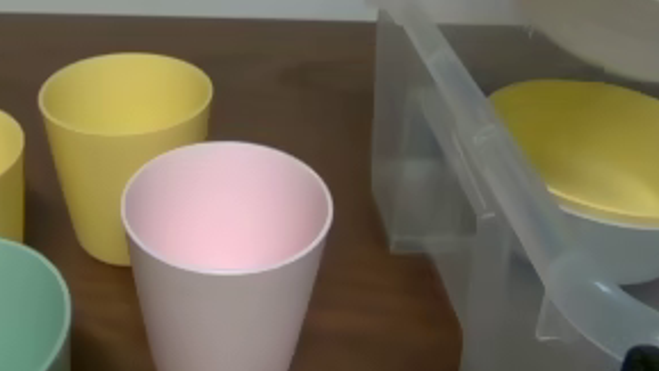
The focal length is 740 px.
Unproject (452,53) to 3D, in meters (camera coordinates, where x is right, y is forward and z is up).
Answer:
(0.042, 0.261, 0.046)

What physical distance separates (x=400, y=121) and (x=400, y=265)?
0.07m

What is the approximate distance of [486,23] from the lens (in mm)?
389

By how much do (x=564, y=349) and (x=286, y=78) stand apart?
0.36 metres

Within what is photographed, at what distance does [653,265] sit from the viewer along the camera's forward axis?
340 mm

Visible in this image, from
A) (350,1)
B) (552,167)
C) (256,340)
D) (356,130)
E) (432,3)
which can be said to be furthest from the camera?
(350,1)

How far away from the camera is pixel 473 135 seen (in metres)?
0.22

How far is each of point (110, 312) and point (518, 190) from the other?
20.0 centimetres

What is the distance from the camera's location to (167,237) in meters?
0.30

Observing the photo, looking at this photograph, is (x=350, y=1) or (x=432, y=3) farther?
(x=350, y=1)

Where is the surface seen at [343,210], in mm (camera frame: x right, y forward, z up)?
(6, 404, -13)

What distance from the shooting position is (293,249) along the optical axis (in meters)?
0.29

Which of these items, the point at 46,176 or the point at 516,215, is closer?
the point at 516,215

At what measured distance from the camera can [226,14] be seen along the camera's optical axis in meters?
0.58

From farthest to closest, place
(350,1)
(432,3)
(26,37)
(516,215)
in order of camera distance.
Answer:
(350,1), (26,37), (432,3), (516,215)

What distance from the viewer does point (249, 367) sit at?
27.6 cm

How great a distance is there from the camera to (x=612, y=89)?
1.315ft

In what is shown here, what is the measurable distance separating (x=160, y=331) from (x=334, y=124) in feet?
0.78

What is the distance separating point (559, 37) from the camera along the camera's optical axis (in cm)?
28.7

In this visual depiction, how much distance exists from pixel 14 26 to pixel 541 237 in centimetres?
48.8

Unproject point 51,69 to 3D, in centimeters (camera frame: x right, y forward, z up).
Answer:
(-19.5, 49.6, 8.1)

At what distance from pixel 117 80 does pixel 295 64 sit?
20.5 cm

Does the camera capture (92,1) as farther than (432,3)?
Yes
